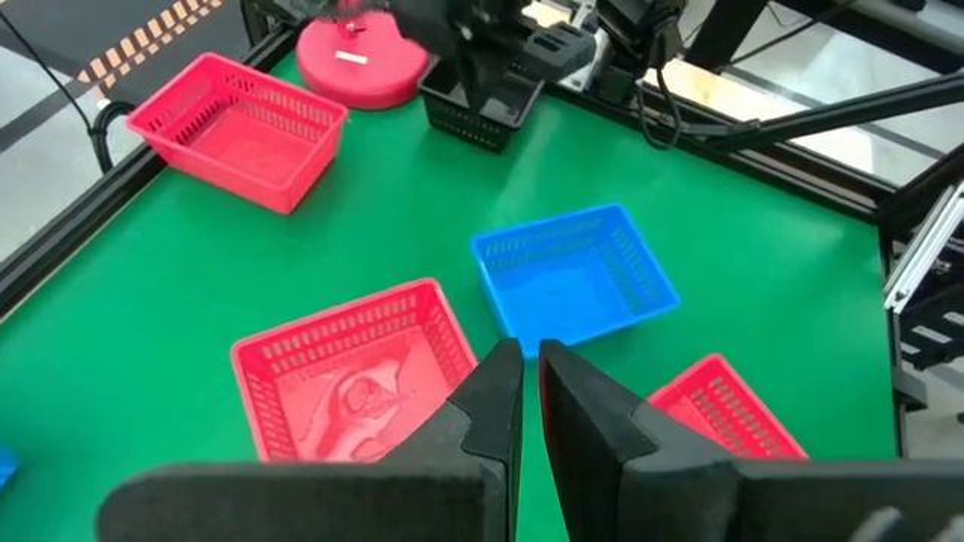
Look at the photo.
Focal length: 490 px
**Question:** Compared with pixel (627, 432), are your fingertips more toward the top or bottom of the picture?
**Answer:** top

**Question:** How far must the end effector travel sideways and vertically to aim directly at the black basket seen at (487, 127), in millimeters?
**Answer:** left 11 mm / up 28 mm

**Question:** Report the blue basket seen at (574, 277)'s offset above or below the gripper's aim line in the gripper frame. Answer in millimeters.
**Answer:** down 106 mm

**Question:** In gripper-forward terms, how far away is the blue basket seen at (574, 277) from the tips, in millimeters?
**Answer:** 341 mm

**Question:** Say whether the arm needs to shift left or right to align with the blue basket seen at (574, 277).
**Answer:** right

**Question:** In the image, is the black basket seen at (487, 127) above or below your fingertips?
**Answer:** above

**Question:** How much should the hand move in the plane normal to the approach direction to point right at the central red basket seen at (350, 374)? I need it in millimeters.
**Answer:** left 119 mm / down 150 mm

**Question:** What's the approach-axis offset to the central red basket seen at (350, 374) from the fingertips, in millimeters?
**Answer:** 239 mm

